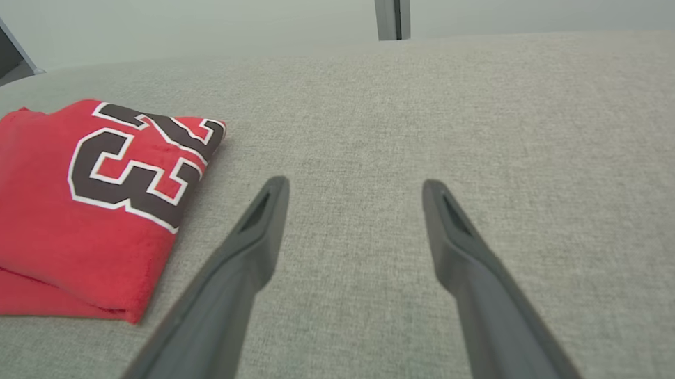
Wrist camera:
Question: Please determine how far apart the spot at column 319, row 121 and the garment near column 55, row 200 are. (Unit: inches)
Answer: 6.5 inches.

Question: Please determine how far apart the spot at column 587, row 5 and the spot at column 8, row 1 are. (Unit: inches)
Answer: 49.4 inches.

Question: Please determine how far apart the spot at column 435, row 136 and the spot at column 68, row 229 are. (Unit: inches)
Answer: 8.4 inches.

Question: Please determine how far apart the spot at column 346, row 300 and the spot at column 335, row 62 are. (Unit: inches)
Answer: 10.1 inches.

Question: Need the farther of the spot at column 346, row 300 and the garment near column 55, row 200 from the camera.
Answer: The garment near column 55, row 200.

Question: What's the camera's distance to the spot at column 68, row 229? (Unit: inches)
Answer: 7.1 inches.

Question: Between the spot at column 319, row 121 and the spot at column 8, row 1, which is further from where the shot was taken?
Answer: The spot at column 8, row 1.

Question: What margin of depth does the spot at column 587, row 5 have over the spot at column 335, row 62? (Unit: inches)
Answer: 7.6 inches.

